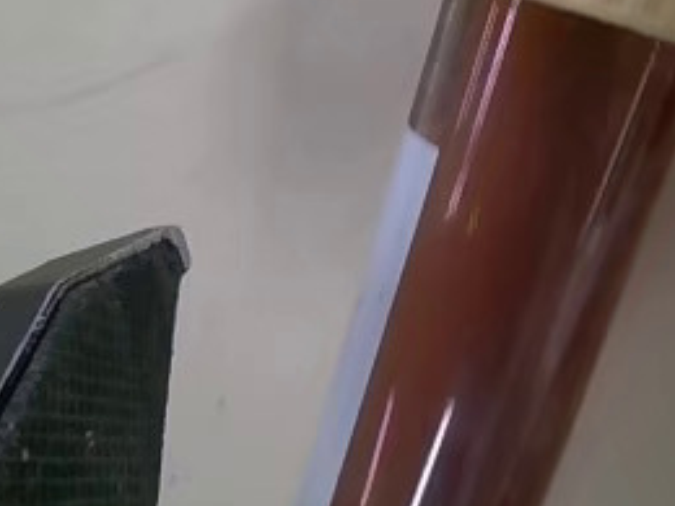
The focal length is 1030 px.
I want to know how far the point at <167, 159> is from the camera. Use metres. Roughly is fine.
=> That's 0.15 m.
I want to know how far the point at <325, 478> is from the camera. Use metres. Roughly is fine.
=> That's 0.12 m.
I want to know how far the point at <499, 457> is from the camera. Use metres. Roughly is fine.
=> That's 0.11 m.
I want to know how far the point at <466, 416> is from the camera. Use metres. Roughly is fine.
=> That's 0.11 m.
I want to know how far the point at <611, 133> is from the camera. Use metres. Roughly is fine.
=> That's 0.10 m.
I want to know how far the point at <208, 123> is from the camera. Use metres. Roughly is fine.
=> That's 0.14 m.
